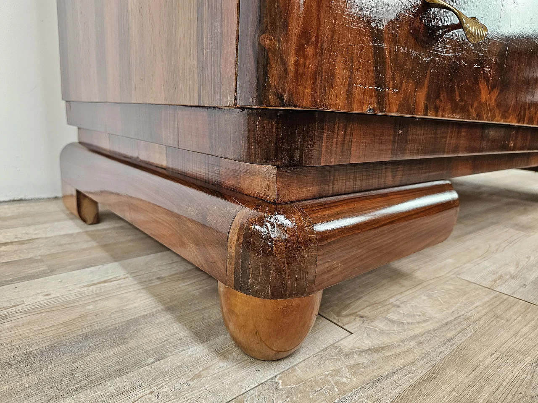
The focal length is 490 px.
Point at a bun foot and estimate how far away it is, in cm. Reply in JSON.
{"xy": [268, 322], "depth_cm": 43.0}
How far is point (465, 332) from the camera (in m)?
0.512
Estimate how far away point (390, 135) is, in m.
0.483
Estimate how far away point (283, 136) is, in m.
0.404
